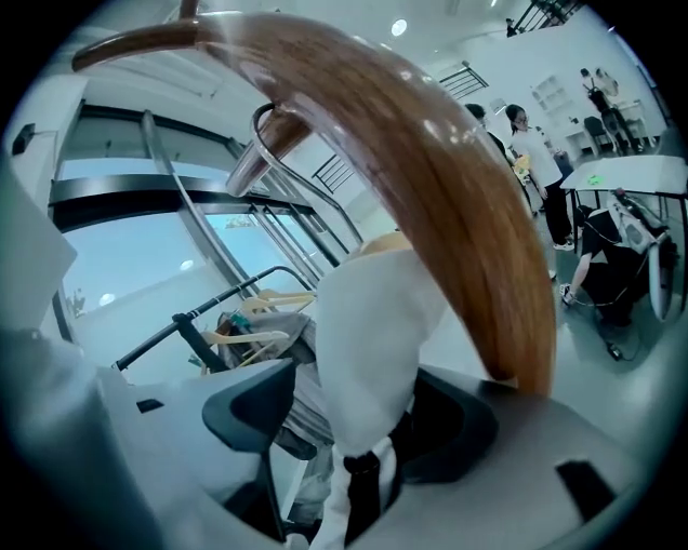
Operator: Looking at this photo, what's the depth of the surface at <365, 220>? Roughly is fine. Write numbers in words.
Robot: Four hundred fifty-eight centimetres.
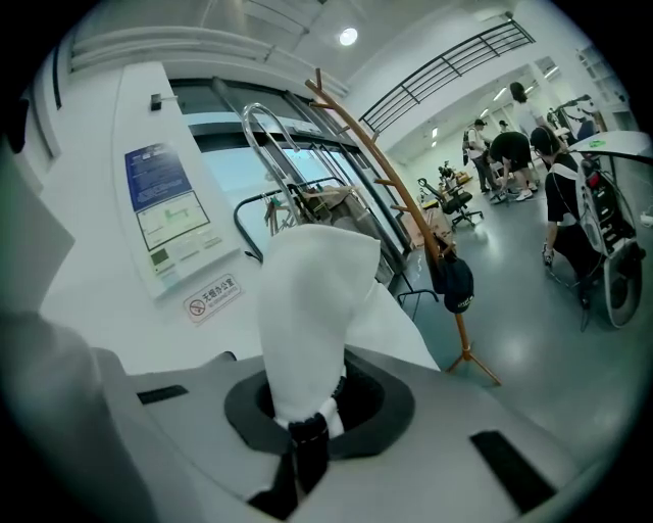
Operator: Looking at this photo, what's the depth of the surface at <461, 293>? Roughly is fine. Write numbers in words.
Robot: Forty-six centimetres.
